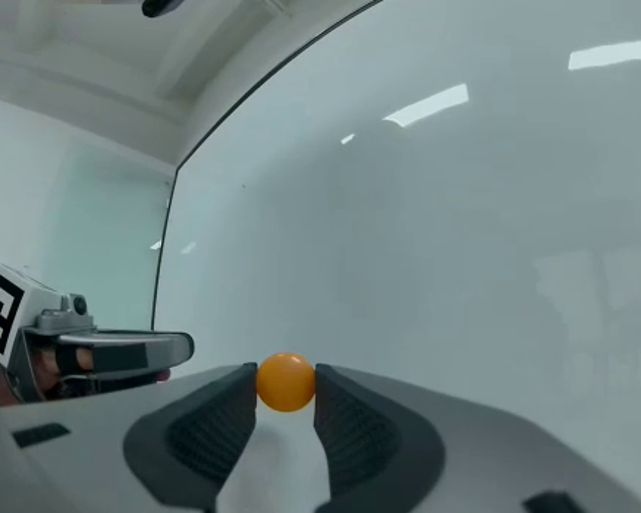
Q1. distance from camera to the surface at column 200, row 211 (inches)? Spell it out.
A1. sixteen inches

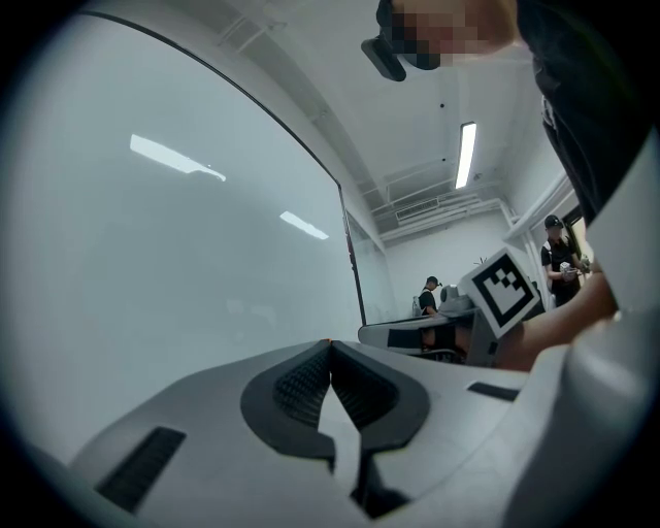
Q2. distance from camera to the surface at column 278, row 266 (inches)? Spell it out.
A2. eight inches

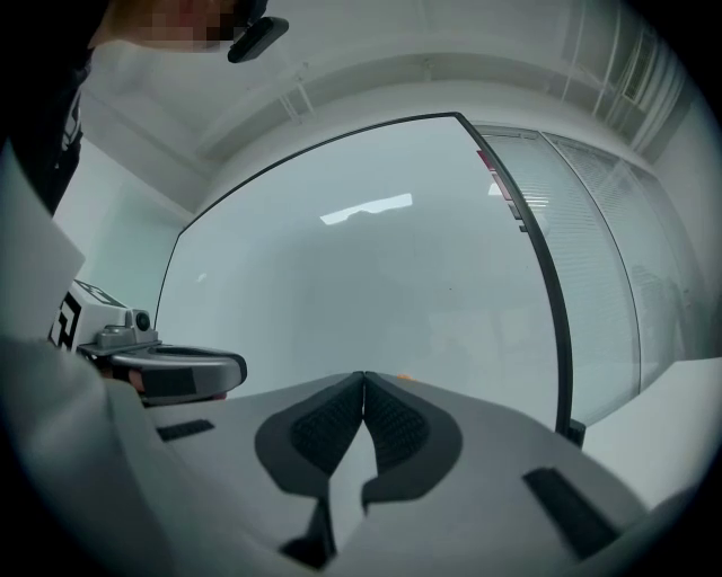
Q3. distance from camera to the surface at column 234, row 167 (inches)? Spell it out.
A3. fifty-five inches

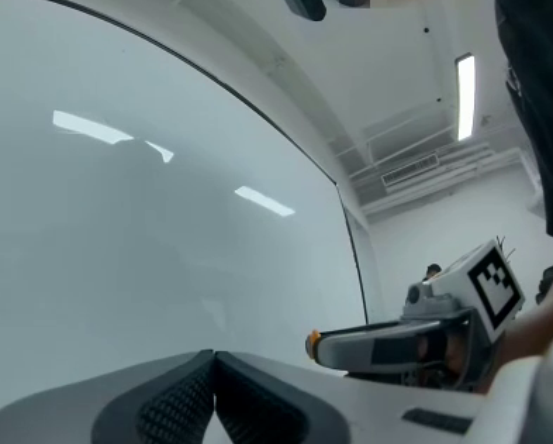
Q4. distance from camera to the surface at column 351, row 155 (inches)? Spell it out.
A4. one hundred thirty-seven inches

